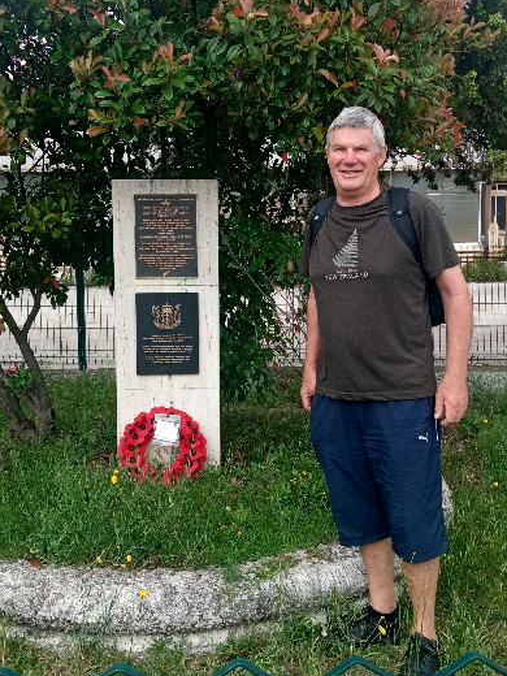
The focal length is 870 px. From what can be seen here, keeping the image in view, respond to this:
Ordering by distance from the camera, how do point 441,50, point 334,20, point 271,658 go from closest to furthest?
point 271,658
point 334,20
point 441,50

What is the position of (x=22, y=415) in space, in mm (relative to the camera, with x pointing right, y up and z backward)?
(-1447, -484, -5451)

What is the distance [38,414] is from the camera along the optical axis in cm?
545

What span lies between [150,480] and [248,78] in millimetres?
2089

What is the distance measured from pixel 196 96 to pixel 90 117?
32.4 inches

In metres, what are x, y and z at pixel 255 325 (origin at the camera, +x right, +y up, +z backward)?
(0.01, 0.08, -5.47)

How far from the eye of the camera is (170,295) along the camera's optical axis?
15.4 ft

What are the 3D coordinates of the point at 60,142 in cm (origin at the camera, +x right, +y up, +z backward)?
(-116, 118, -519)

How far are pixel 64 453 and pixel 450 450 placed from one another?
2994 millimetres

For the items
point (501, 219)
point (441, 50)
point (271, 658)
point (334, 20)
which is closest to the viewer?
point (271, 658)

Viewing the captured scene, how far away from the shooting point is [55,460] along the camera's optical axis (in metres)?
4.84

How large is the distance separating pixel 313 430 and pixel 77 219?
2.57 meters

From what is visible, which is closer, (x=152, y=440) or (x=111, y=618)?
(x=111, y=618)

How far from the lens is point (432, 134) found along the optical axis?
193 inches

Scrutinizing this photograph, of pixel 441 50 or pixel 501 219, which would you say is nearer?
pixel 441 50

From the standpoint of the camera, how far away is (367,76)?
4.15 m

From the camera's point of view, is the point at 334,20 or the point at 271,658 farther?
the point at 334,20

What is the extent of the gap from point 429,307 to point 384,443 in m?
0.54

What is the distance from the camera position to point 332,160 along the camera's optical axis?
3097 mm

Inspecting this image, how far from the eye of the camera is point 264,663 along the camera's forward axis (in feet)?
11.4

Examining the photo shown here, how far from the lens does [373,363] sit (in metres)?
3.11

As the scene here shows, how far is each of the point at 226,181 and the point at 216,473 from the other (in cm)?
194

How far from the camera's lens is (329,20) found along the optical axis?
4.16 m
